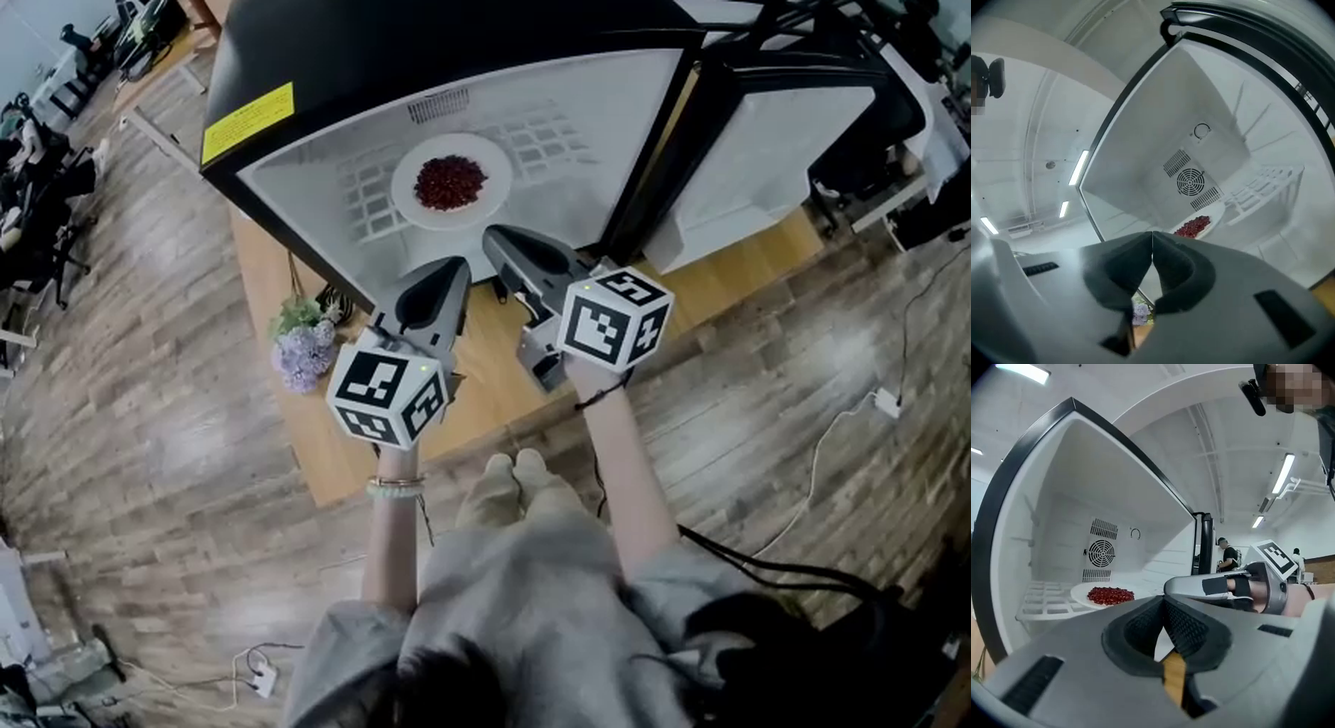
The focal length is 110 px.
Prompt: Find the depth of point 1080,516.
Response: 251mm.

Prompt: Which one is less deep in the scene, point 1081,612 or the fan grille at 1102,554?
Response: Point 1081,612.

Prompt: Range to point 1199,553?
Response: 325mm.

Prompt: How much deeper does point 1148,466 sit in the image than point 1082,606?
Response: 26mm.

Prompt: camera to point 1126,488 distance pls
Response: 204mm.

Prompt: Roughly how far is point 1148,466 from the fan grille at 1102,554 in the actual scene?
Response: 256mm.

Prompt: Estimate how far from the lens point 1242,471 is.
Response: 1838mm.

